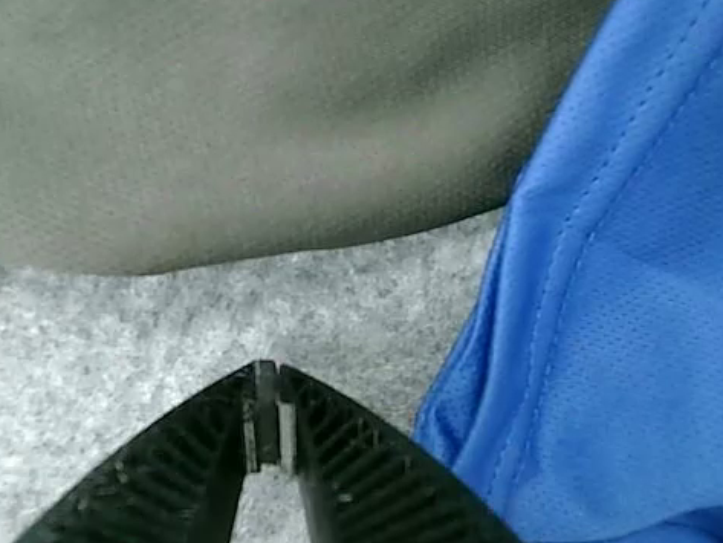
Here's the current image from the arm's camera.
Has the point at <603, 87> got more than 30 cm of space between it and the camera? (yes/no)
No.
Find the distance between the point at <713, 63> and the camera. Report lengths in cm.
It's roughly 13.1 cm from the lens.
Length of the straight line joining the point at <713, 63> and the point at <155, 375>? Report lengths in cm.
About 11.7 cm apart.
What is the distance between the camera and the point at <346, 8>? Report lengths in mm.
Close to 125 mm.
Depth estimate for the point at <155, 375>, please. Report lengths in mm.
Somewhere near 130 mm.
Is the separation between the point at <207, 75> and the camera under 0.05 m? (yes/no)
No.
